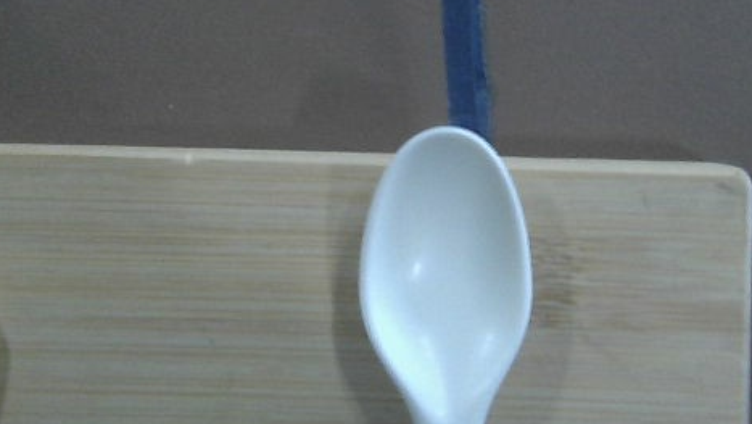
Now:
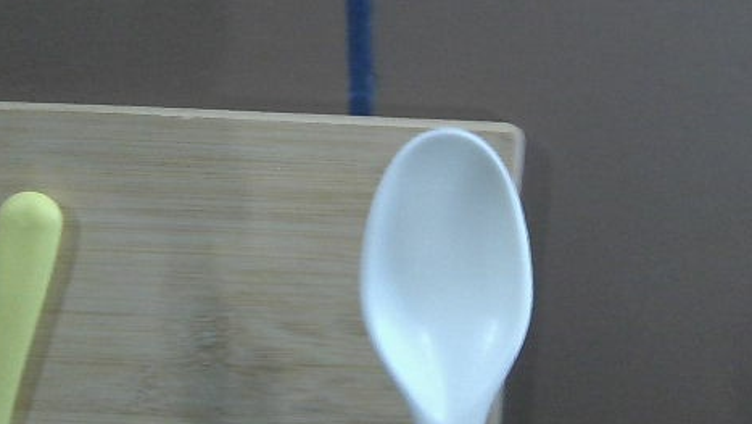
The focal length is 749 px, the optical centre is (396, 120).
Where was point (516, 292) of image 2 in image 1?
moved
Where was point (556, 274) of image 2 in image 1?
out of view
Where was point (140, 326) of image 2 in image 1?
out of view
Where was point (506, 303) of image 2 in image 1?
moved
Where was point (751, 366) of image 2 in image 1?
out of view
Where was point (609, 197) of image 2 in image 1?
out of view
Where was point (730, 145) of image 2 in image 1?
out of view
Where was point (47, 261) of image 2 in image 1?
out of view
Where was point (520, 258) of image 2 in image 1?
moved
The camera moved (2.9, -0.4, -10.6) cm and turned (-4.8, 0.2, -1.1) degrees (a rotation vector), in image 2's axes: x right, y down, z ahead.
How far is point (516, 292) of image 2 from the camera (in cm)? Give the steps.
Same point in image 1: it moved, so can't triangulate
Depth by eye ≈ 16.4 cm
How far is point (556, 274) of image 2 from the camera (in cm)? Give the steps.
Same point in image 1: out of view, so can't triangulate
Depth by eye ≈ 28.3 cm
